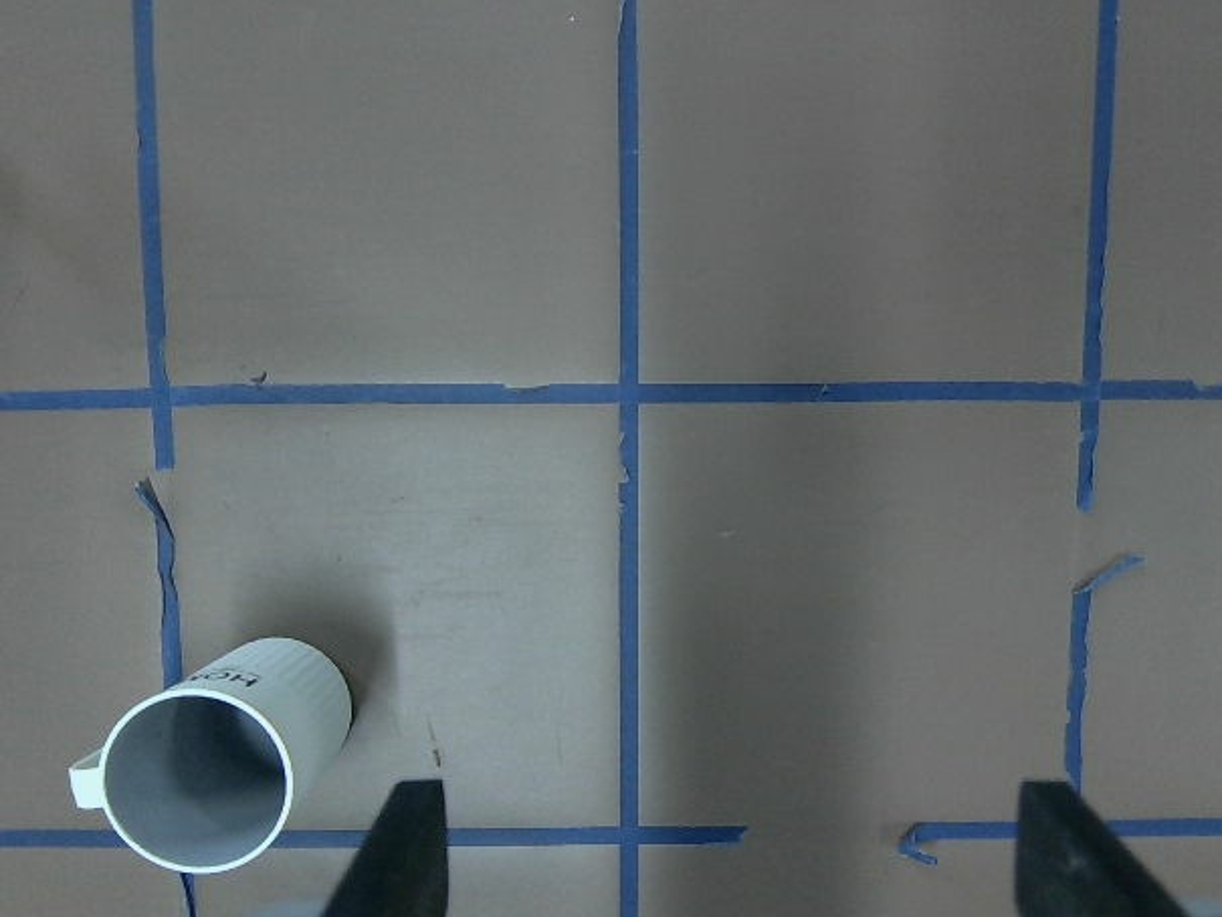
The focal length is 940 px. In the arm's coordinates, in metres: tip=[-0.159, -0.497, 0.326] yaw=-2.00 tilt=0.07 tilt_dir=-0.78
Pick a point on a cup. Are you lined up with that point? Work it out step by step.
Cup: at (198, 776)
Going straight down, the gripper lands at: (666, 547)
Offset right in the picture ≈ -0.230 m
Offset up in the picture ≈ -0.103 m
Picture right, in the arm's axes = (cos(yaw), sin(yaw)) = (cos(-2.00), sin(-2.00)) = (-0.416, -0.909)
Picture up, in the arm's axes = (-sin(yaw), cos(yaw)) = (0.909, -0.416)
Move = offset right × picture right + offset up × picture up = -0.230 × (-0.416, -0.909) + (-0.103) × (0.909, -0.416) = (0.002, 0.252) m
Target = tip + move = (-0.159, -0.497) + (0.002, 0.252) = (-0.157, -0.245) m
Length of the move = √(0.002² + 0.252²) = 0.252 m
Lined up (within 0.02 m)? 0.252 ≥ 0.02, so no
